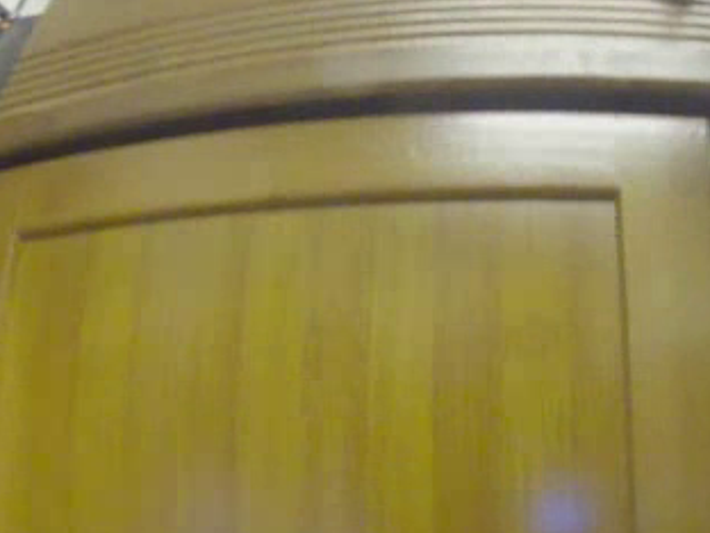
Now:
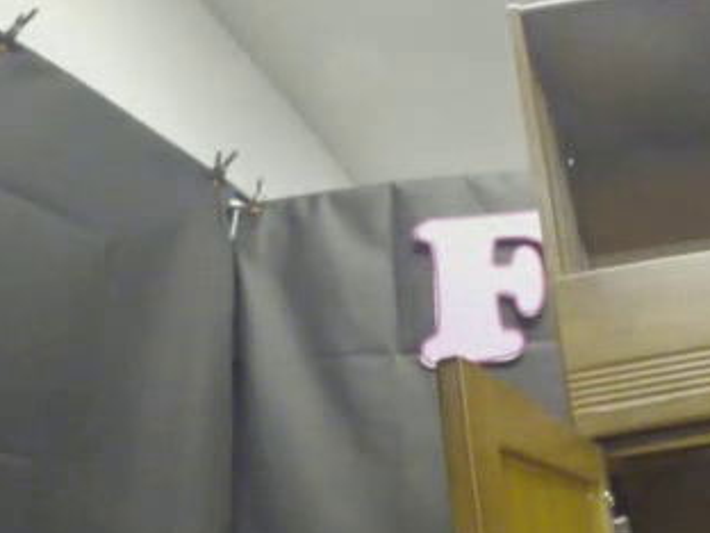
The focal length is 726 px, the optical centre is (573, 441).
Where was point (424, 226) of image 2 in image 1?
hidden
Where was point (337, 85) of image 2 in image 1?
out of view
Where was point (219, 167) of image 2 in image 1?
out of view
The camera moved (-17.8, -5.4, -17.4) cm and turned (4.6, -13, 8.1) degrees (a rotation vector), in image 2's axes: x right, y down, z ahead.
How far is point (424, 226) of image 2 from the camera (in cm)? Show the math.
Match in image 1: hidden, so can't triangulate
Depth ≈ 78.8 cm
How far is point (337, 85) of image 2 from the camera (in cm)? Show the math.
Match in image 1: out of view, so can't triangulate
Depth ≈ 147.7 cm
